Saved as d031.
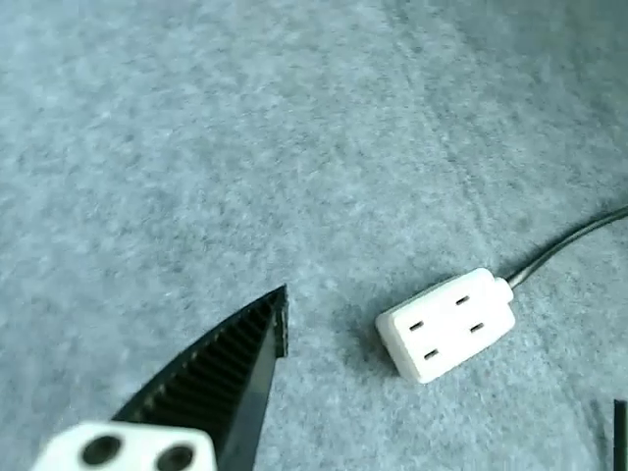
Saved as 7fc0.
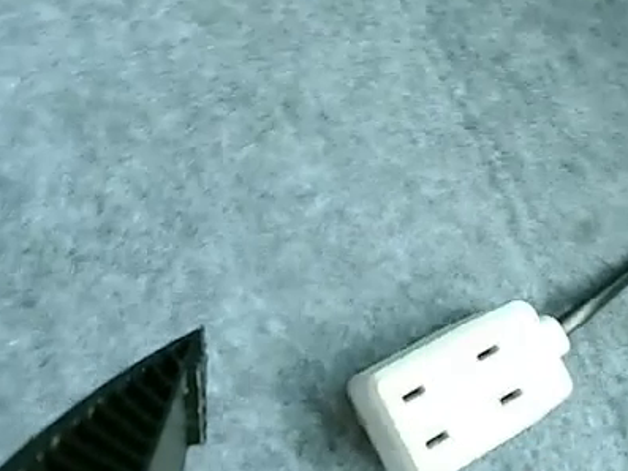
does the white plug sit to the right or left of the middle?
Right.
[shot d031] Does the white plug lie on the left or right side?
Right.
